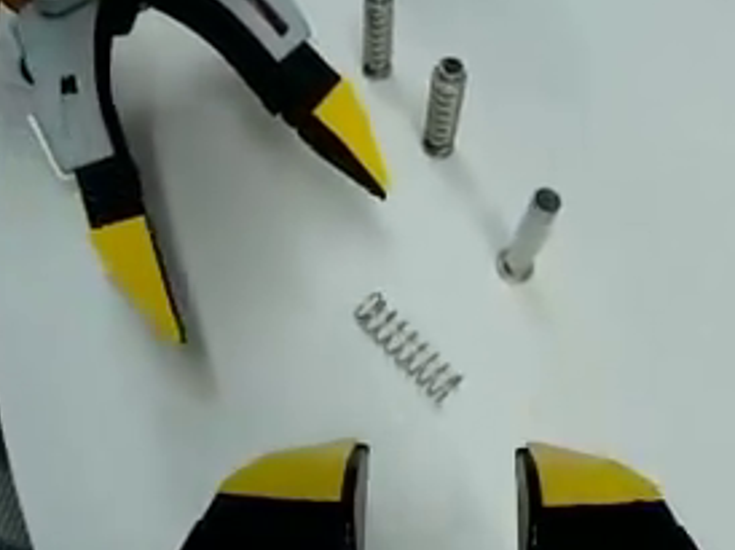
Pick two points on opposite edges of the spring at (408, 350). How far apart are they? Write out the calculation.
Physical size ≈ 5.3 cm
Edge pixels: (361, 303), (450, 393)
Apparent size = √((450 - 361)² + (393 - 303)²) = 127 px
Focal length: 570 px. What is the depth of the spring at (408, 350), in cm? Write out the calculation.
Depth = focal length · physical size / apparent size = 570 · 5.3 / 127 = 23.8 cm
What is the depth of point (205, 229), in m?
0.255
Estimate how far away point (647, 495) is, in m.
0.081
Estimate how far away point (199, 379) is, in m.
0.217
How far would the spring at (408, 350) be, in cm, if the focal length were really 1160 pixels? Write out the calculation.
Depth = focal length · physical size / apparent size = 1160 · 5.3 / 127 = 48.4 cm
